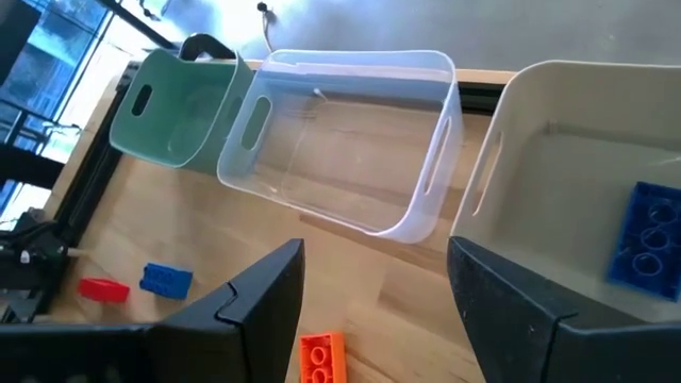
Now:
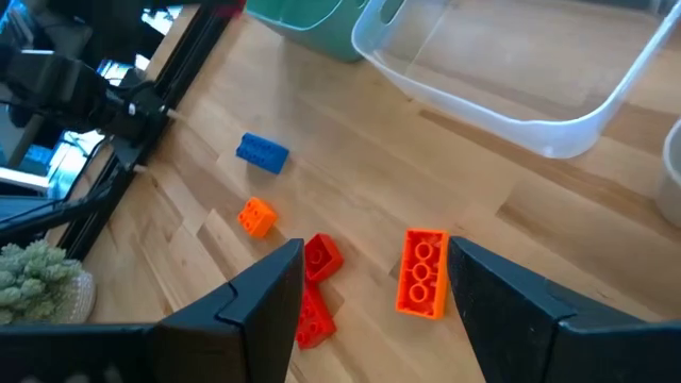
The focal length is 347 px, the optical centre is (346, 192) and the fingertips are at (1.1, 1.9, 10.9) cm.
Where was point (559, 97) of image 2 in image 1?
[403, 188]
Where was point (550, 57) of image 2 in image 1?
[390, 155]
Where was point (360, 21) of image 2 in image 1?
[222, 155]
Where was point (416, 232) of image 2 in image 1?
[309, 338]
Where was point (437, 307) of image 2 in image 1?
out of view
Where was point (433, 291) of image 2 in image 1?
out of view
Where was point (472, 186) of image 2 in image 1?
[352, 280]
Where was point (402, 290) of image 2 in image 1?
out of view
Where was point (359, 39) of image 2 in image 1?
[225, 172]
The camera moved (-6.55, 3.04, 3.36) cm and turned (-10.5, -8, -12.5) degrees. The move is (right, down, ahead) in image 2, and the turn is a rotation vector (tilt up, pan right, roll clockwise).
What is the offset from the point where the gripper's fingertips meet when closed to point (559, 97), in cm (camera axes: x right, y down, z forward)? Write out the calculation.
Match in image 1: (403, 188)
Lens distortion: small
Corrected for the turn = (403, 188) rotated by (10.5, 8, 12.5) degrees = (462, 141)
Disparity in x = 462 - 559 = -97 px
Pixels from centre = 462 - 346 = 116 px
Depth = (focal length * move right - pixels from centre * move ahead) / disparity = (347 * (-6.55) - 116 * 3.36) / (-97) = (-2272.85 - 389.76) / (-97) = -2662.61 / (-97) = 27.4 cm
Right of the camera = (x - centre x) * depth / focal length = (559 - 346) * 27.4 / 347 = 16.8 cm
Down from the camera = (y - centre y) * depth / focal length = (97 - 192) * 27.4 / 347 = -7.5 cm
From the fingertips = (right, down, depth) - fingertips = (16.8, -7.5, 27.4) - (1.1, 1.9, 10.9) = (15.7, -9.4, 16.5) cm
Between the fingers? no
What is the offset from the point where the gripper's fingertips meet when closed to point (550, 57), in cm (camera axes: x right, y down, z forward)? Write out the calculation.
Match in image 1: (390, 155)
Lens distortion: small
Corrected for the turn = (390, 155) rotated by (10.5, 8, 12.5) degrees = (457, 104)
Disparity in x = 457 - 550 = -93 px
Pixels from centre = 457 - 346 = 111 px
Depth = (focal length * move right - pixels from centre * move ahead) / disparity = (347 * (-6.55) - 111 * 3.36) / (-93) = (-2272.85 - 372.96) / (-93) = -2645.81 / (-93) = 28.4 cm
Right of the camera ≈ 16.9 cm
Down from the camera ≈ -11.2 cm
From the fingertips = (right, down, depth) - fingertips = (16.9, -11.2, 28.4) - (1.1, 1.9, 10.9) = (15.8, -13.1, 17.5) cm
Between the fingers? no
